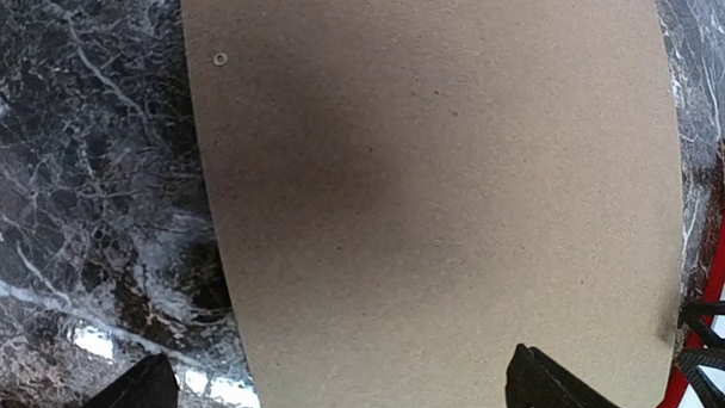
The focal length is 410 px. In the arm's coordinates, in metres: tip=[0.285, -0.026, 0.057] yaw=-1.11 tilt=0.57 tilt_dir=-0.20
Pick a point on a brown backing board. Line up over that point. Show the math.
Brown backing board: at (437, 129)
Spot straight below the gripper: (297, 325)
Error right in the picture: about 0.055 m
Error up in the picture: about 0.066 m
Picture right, in the arm's axes = (cos(yaw), sin(yaw)) = (cos(-1.11), sin(-1.11)) = (0.445, -0.896)
Picture up, in the arm's axes = (-sin(yaw), cos(yaw)) = (0.896, 0.445)
Move = error right * picture right + error up * picture up = 0.055 * (0.445, -0.896) + 0.066 * (0.896, 0.445) = (0.084, -0.020) m
New position = tip + move = (0.285, -0.026) + (0.084, -0.020) = (0.369, -0.046) m
Length of the move = sqrt(0.084^2 + (-0.020)^2) = 0.086 m
Lined up already (within 0.02 m)? 0.086 >= 0.02, so no
